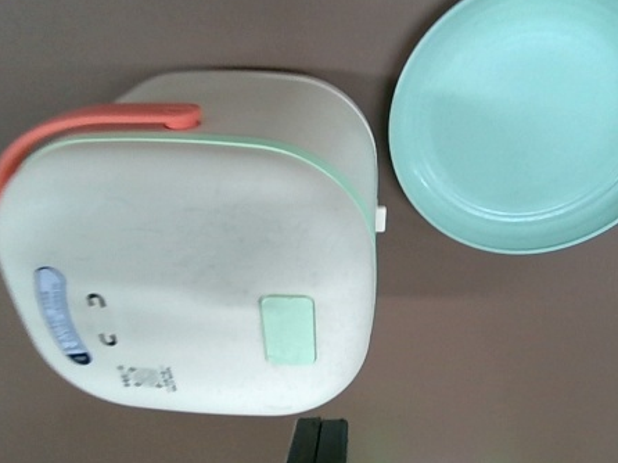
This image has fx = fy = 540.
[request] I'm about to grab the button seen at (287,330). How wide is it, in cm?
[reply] 2.5
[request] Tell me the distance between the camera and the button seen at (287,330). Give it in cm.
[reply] 25.8
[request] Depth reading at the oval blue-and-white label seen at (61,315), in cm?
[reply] 26.2
